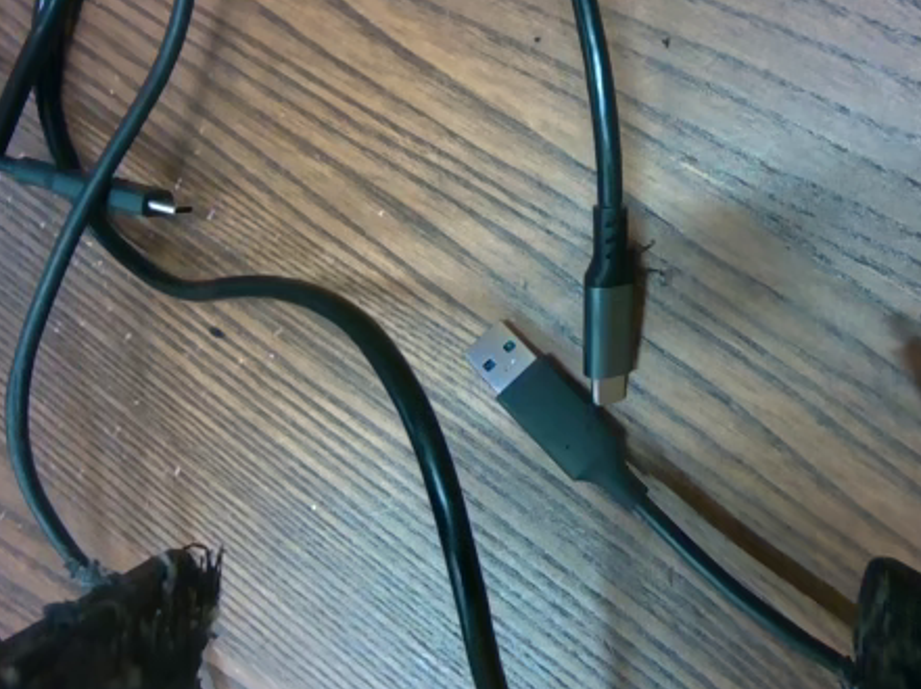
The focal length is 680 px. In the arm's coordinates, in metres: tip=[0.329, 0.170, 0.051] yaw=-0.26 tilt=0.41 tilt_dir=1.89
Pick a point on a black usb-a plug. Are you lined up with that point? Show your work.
Black usb-a plug: at (556, 414)
Spot straight below the gripper: (599, 485)
Gap right in the picture: about -0.010 m
Gap up in the picture: about 0.014 m
Picture right, in the arm's axes = (cos(yaw), sin(yaw)) = (cos(-0.26), sin(-0.26)) = (0.966, -0.257)
Picture up, in the arm's axes = (-sin(yaw), cos(yaw)) = (0.257, 0.966)
Move = gap right * picture right + gap up * picture up = -0.010 * (0.966, -0.257) + 0.014 * (0.257, 0.966) = (-0.006, 0.016) m
New position = tip + move = (0.329, 0.170) + (-0.006, 0.016) = (0.323, 0.186) m
Length of the move = sqrt((-0.006)^2 + 0.016^2) = 0.017 m
Lined up (within 0.02 m)? 0.017 < 0.02, so yes
